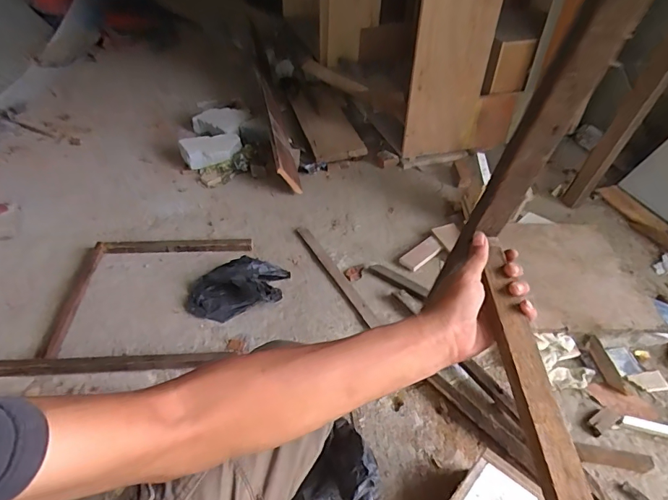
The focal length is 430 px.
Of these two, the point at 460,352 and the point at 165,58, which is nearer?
the point at 460,352

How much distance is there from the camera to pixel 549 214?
1256 mm

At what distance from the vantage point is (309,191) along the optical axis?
137.3 cm

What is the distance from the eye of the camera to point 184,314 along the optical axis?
3.337ft

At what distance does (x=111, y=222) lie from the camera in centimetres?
127.7

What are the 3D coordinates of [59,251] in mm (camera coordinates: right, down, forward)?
(-740, 5, 1167)

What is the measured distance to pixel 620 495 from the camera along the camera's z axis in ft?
2.52

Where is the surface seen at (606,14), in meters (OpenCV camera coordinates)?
(0.180, -0.155, 0.285)

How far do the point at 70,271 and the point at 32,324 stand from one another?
0.509 ft

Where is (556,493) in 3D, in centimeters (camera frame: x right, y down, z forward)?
(17.3, 19.0, 33.8)

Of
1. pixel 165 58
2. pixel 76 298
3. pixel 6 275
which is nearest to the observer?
pixel 76 298

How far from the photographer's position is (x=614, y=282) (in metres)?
1.06

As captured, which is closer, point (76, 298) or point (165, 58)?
point (76, 298)

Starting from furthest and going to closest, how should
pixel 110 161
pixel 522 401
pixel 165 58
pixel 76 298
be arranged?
pixel 165 58
pixel 110 161
pixel 76 298
pixel 522 401

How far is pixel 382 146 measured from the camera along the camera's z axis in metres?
1.61

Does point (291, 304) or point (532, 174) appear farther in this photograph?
point (291, 304)

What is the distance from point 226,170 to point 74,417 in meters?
1.27

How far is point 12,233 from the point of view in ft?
3.99

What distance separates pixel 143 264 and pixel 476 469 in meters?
0.92

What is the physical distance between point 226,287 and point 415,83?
0.90 metres

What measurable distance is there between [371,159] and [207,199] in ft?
1.89

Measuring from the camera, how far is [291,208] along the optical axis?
1.32 meters

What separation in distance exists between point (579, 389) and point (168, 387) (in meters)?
0.88
